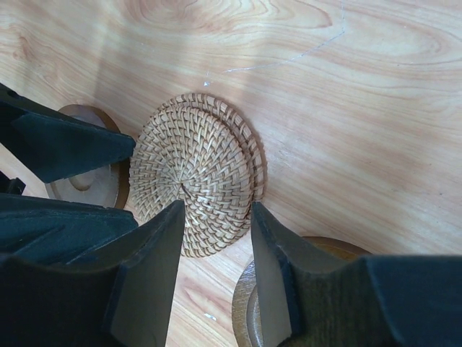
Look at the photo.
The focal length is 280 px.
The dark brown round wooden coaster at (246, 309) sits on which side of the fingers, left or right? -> The answer is right.
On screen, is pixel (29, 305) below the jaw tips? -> Yes.
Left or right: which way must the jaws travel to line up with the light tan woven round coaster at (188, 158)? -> Left!
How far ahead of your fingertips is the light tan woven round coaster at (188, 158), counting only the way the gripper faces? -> Approx. 4.1 centimetres.
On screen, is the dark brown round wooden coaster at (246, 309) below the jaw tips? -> Yes.
